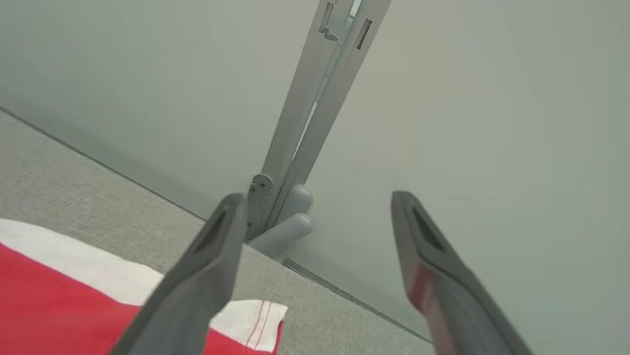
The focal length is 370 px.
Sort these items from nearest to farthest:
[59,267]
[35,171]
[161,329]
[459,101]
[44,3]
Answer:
[161,329], [59,267], [35,171], [459,101], [44,3]

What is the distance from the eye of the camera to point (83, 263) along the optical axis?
0.226 m

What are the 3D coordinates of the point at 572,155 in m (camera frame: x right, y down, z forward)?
(0.306, -0.026, 0.437)

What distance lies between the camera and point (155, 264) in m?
0.251

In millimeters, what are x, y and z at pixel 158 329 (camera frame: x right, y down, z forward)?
(-28, 27, 65)

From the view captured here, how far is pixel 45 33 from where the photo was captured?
0.565 meters

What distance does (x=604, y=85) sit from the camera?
39.2 centimetres

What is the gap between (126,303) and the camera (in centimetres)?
21.7

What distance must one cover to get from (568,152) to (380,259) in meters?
0.306

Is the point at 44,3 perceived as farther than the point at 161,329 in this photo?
Yes

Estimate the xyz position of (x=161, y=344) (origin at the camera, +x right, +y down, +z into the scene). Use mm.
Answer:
(-27, 29, 63)

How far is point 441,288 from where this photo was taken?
0.077 m

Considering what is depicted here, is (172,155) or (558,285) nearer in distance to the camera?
(558,285)

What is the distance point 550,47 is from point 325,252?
436 mm

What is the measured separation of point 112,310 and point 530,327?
1.976 feet

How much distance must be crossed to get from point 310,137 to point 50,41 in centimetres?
45.4

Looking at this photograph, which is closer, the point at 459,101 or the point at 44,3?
the point at 459,101

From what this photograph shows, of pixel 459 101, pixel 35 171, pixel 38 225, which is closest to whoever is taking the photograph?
pixel 38 225

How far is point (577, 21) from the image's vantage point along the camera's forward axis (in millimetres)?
373

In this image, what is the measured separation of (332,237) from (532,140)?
12.79 inches

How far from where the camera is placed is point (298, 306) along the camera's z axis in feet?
0.917

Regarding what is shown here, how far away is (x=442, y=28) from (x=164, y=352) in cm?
43.7

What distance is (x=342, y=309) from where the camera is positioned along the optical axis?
29.8 cm
